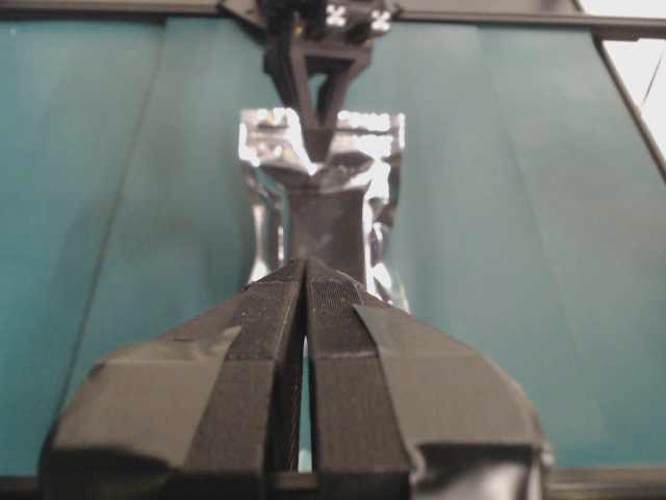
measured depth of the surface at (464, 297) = 50.2 cm.
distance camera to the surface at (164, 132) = 63.2 cm.
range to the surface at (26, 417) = 42.3 cm.
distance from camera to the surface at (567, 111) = 68.2 cm.
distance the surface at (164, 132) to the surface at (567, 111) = 40.7 cm.
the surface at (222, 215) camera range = 55.6 cm.
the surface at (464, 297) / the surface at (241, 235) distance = 18.4 cm.
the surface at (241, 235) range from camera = 54.1 cm.
